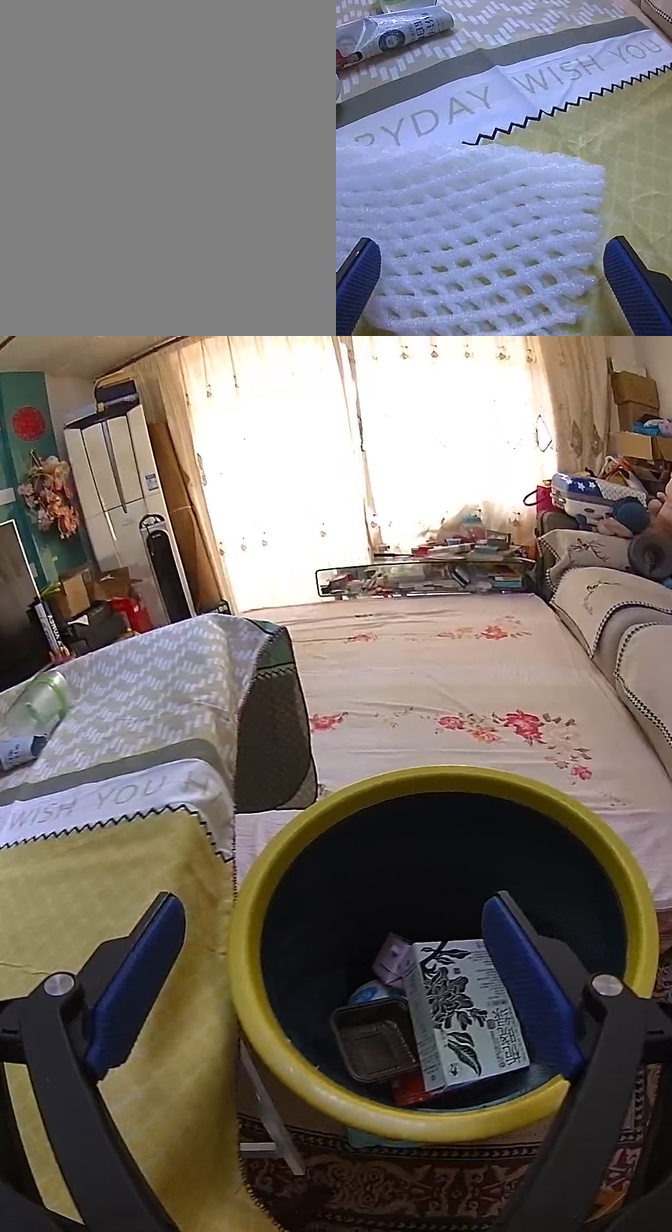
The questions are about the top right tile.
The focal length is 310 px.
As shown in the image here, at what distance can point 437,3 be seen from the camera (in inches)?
9.93

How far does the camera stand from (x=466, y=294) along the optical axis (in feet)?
0.37

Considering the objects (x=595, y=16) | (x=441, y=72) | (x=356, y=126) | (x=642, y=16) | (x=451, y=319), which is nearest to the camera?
(x=451, y=319)

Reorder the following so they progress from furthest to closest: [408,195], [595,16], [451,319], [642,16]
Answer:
1. [642,16]
2. [595,16]
3. [408,195]
4. [451,319]

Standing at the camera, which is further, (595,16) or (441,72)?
(595,16)

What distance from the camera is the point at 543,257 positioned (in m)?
0.12

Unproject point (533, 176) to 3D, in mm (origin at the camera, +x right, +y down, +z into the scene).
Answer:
(13, 4, 134)

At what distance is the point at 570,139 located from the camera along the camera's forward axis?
16.8cm

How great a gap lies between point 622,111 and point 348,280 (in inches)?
6.75

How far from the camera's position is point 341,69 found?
0.19m

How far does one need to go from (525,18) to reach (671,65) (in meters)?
0.13

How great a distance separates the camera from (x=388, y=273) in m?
0.12

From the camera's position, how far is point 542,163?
0.14 m

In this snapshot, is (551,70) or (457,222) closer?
(457,222)

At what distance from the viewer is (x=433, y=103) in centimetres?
17.8

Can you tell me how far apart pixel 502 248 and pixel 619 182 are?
0.238 feet

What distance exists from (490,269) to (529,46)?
0.16m

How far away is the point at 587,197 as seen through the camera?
130 millimetres

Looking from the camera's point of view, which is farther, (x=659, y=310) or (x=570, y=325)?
(x=570, y=325)

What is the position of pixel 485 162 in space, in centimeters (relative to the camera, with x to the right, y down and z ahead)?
(-0.8, -0.3, 13.7)

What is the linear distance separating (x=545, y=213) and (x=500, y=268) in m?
0.03

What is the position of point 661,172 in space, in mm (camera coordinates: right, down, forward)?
(88, 3, 158)

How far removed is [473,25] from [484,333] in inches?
8.49
